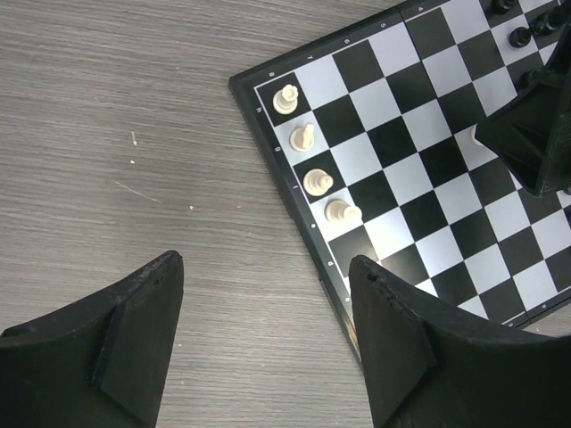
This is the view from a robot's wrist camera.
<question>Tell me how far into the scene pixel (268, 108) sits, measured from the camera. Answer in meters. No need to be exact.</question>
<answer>0.28 meters</answer>
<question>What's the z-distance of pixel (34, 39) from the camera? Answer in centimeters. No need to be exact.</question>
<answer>27 centimeters</answer>
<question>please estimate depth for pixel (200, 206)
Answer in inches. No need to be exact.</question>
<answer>12 inches</answer>
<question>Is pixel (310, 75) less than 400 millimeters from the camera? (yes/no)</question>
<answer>yes</answer>
